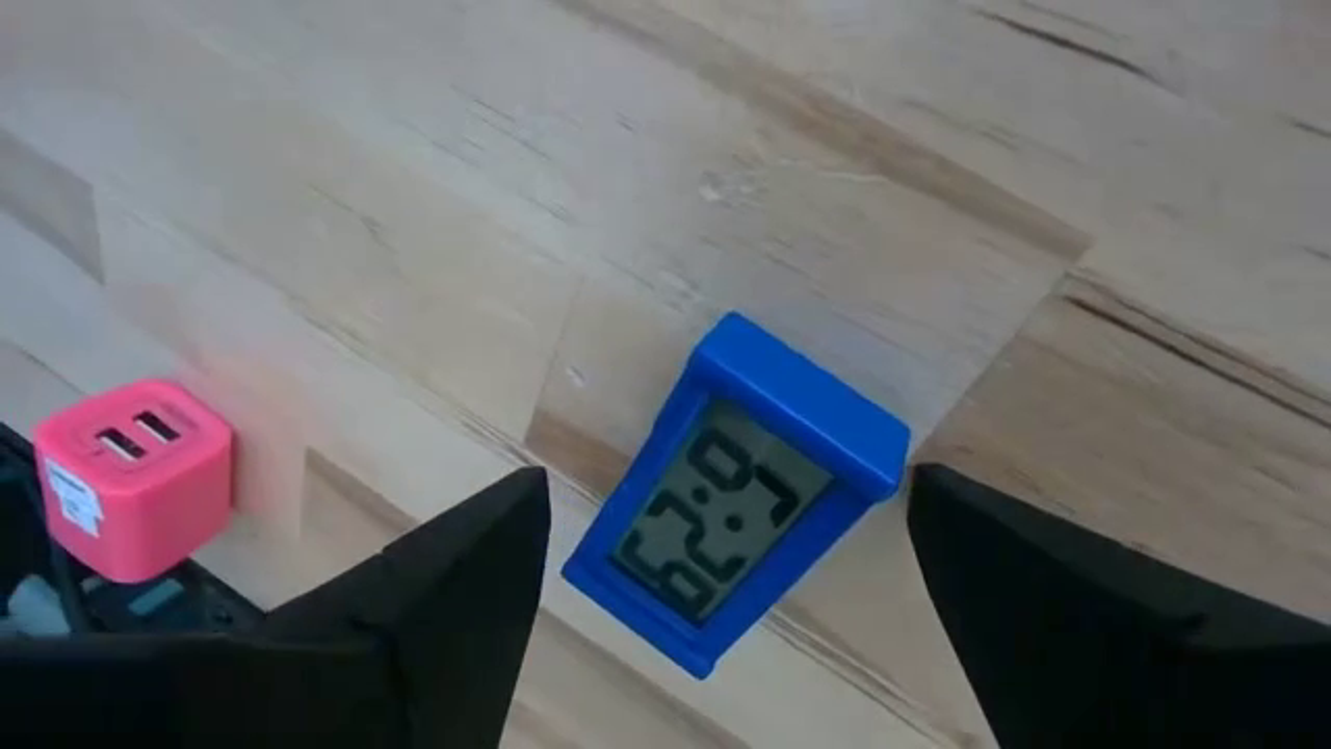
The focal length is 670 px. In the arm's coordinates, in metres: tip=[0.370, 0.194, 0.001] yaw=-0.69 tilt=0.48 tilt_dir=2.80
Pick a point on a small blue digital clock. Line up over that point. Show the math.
Small blue digital clock: pixel (735, 494)
Going straight down, the gripper lands at: (745, 486)
Error right in the image ≈ -0.001 m
Error up in the image ≈ 0.001 m
Image right, in the arm's axes = (cos(yaw), sin(yaw)) = (cos(-0.69), sin(-0.69)) = (0.771, -0.637)
Image up, in the arm's axes = (-sin(yaw), cos(yaw)) = (0.637, 0.771)
Move = error right × image right + error up × image up = -0.001 × (0.771, -0.637) + 0.001 × (0.637, 0.771) = (0.000, 0.001) m
Target = tip + move = (0.370, 0.194) + (0.000, 0.001) = (0.370, 0.195) m
Length of the move = √(0.000² + 0.001²) = 0.001 m
Lined up before moving (within 0.02 m)? 0.001 < 0.02, so yes
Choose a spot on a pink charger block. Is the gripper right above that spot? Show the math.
Pink charger block: pixel (129, 475)
Going straight down, the gripper lands at: (745, 486)
Error right in the image ≈ -0.150 m
Error up in the image ≈ -0.033 m
Image right, in the arm's axes = (cos(yaw), sin(yaw)) = (cos(-0.69), sin(-0.69)) = (0.771, -0.637)
Image up, in the arm's axes = (-sin(yaw), cos(yaw)) = (0.637, 0.771)
Move = error right × image right + error up × image up = -0.150 × (0.771, -0.637) + (-0.033) × (0.637, 0.771) = (-0.137, 0.070) m
Target = tip + move = (0.370, 0.194) + (-0.137, 0.070) = (0.233, 0.264) m
Length of the move = √((-0.137)² + 0.070²) = 0.154 m
Lined up (within 0.02 m)? 0.154 ≥ 0.02, so no
